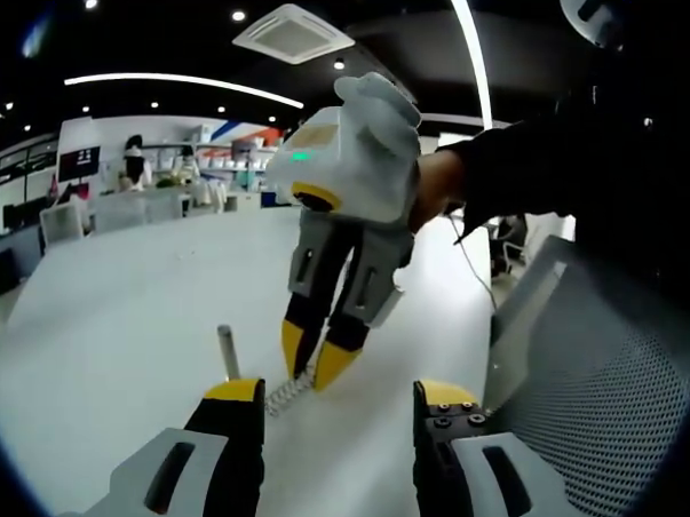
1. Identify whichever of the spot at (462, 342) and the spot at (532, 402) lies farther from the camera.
the spot at (462, 342)
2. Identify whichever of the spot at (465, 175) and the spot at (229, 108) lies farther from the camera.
the spot at (229, 108)
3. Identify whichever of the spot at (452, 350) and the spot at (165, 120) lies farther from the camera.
the spot at (165, 120)
